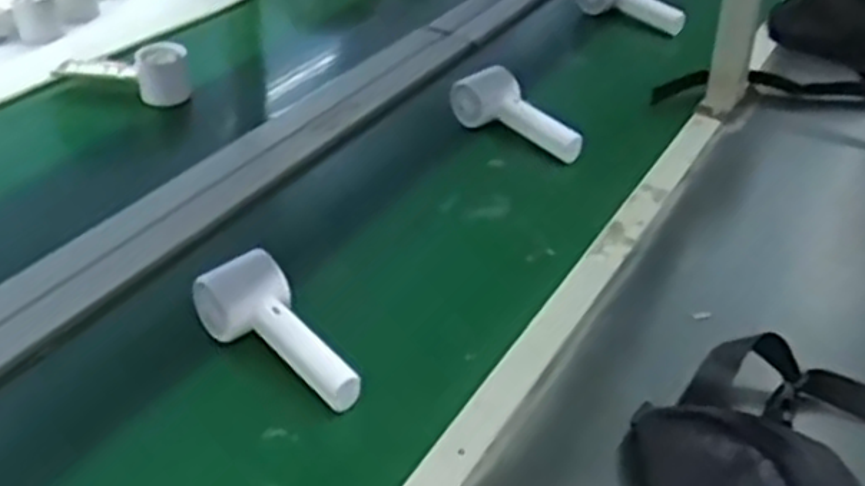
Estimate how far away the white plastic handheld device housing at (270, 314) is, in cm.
72.9
